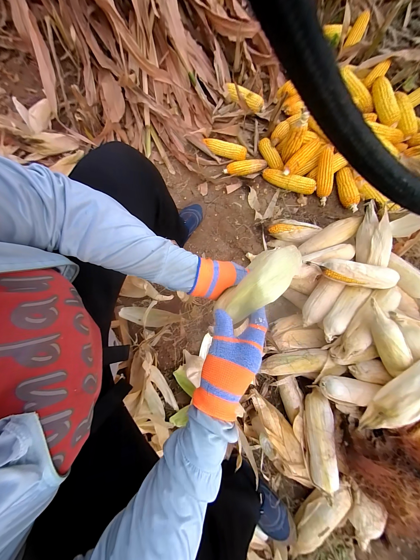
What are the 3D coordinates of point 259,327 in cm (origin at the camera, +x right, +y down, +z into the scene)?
(6.6, 6.3, 25.9)

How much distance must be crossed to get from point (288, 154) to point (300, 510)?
110.5cm

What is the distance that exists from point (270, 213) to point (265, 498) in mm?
865

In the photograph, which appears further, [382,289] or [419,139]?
[419,139]

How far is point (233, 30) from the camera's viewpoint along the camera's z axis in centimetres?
69.4

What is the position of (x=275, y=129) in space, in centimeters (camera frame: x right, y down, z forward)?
(26.1, -60.2, 78.7)

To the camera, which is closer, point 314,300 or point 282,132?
point 314,300

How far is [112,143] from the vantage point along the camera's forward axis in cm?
31.5

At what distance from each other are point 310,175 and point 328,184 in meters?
0.099

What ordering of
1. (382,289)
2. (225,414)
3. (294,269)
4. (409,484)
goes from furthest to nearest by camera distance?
1. (382,289)
2. (409,484)
3. (294,269)
4. (225,414)

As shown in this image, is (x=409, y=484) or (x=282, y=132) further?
(x=282, y=132)

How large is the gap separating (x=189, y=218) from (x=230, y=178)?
10.25 inches

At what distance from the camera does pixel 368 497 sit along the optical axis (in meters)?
0.448

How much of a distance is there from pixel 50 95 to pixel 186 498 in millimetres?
1117

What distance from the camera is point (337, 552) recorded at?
494mm

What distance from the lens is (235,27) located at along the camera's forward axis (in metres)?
0.687

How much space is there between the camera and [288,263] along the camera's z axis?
280mm

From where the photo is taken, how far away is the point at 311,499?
509 mm

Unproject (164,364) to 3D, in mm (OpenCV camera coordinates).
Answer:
(-142, 263, 610)

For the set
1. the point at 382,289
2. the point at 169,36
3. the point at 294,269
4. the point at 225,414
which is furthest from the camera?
the point at 169,36

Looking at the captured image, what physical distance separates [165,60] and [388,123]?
0.871 meters

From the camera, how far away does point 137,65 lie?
74.0 centimetres

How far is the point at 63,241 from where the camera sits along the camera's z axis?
26.4 centimetres
